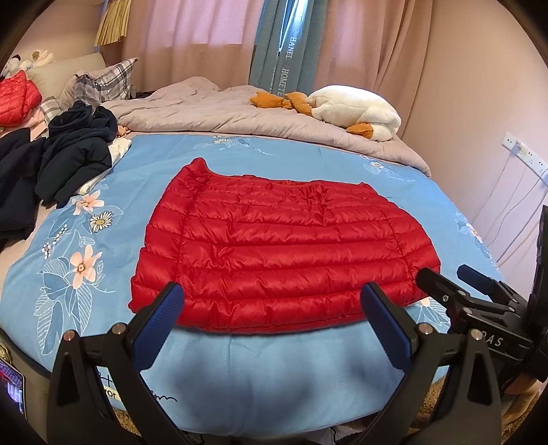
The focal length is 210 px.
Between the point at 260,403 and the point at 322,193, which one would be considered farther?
the point at 322,193

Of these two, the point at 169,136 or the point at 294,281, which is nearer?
the point at 294,281

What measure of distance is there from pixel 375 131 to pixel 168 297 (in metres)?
1.01

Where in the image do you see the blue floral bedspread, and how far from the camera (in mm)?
(240,370), 194 mm

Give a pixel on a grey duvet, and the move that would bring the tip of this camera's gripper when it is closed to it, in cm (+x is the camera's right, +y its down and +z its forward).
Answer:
(240, 116), offset (-13.3, -45.1, 60.5)

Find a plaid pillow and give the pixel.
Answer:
[103, 80]

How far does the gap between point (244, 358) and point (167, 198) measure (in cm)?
22.0

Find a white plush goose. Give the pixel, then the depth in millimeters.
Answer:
[356,110], 796 millimeters

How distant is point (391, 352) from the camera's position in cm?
6.9

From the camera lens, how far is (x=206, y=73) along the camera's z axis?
3.775ft

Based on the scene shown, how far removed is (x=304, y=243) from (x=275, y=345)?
0.430 feet

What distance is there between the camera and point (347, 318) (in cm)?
22.9

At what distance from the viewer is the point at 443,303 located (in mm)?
107

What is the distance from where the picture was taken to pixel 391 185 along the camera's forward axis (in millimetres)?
633

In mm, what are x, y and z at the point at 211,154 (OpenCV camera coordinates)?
(-183, -202, 574)

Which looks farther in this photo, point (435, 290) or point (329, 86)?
point (329, 86)

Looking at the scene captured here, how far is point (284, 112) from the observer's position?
87.1 centimetres

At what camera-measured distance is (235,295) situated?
200 mm

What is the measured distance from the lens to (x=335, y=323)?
0.23 m

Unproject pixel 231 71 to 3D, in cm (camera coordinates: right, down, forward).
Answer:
(-29.5, -105.1, 115.2)

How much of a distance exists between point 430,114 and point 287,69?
1.10 metres
